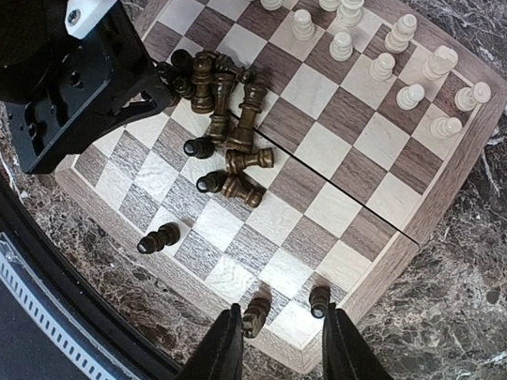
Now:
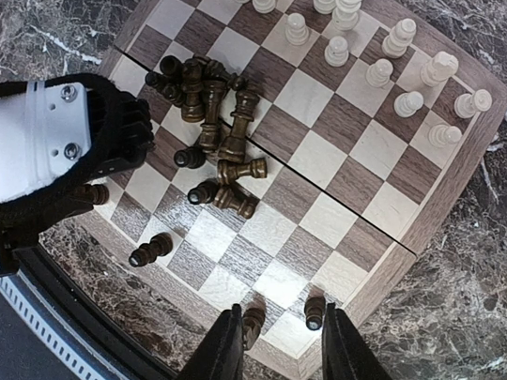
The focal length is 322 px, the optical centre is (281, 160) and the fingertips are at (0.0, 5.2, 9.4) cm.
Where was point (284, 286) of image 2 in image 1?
[289, 276]
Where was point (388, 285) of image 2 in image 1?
[391, 275]
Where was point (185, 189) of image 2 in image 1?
[193, 179]
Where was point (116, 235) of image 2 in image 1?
[124, 226]
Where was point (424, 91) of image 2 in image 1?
[425, 84]
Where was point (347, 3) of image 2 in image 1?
out of view
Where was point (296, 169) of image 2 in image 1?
[302, 159]
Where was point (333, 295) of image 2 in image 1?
[338, 284]
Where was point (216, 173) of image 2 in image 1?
[224, 163]
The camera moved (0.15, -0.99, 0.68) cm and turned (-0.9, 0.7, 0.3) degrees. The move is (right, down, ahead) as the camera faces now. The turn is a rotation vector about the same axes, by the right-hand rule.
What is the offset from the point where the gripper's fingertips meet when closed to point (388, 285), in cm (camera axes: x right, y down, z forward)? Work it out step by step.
Same point in image 1: (391, 275)
Lens distortion: too large to triangulate
Depth ≈ 21.0 cm
Right of the camera ≈ 7.6 cm
Down from the camera ≈ 9.0 cm
Offset = (right, down, depth) - fingertips = (7.6, 9.0, 21.0) - (0.0, 5.2, 9.4) = (7.6, 3.8, 11.6) cm
Would the fingertips close on that exact spot? no
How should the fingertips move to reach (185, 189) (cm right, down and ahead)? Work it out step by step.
Same point in image 1: (193, 179)
Lens distortion: small
Without the rotation = (193, 179) rotated by (0.9, -0.7, -0.3) degrees = (189, 174)
Disparity in y = 174 - 189 = -15 px
Pixels from centre = 174 - 160 = 14 px
Depth = (focal length · move down - pixels from centre · move ahead) / disparity = (322 · (-0.99) - 14 · 0.68) / (-15) = (-318.78 - 9.52) / (-15) = -328.3 / (-15) = 21.9 cm
Right of the camera ≈ -6.8 cm
Down from the camera ≈ 2.0 cm
Offset = (right, down, depth) - fingertips = (-6.8, 2.0, 21.9) - (0.0, 5.2, 9.4) = (-6.8, -3.2, 12.5) cm
Would the fingertips close on that exact spot? no
